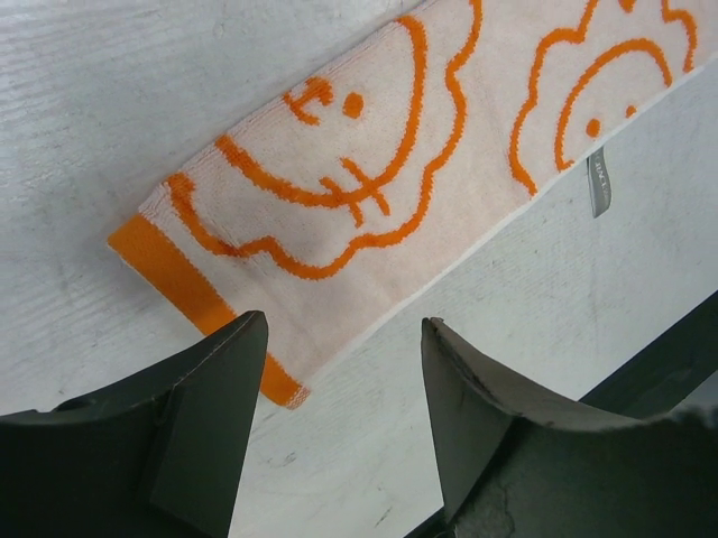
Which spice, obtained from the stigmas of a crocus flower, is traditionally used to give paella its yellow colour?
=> Saffron
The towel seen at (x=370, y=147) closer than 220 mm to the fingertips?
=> yes
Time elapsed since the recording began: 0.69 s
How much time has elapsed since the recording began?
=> 0.69 s
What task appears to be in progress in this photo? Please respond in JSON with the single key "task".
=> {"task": "manipulating a towel on a flat surface"}
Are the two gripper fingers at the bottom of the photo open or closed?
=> Open
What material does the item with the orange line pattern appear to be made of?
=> Terry-like fabric
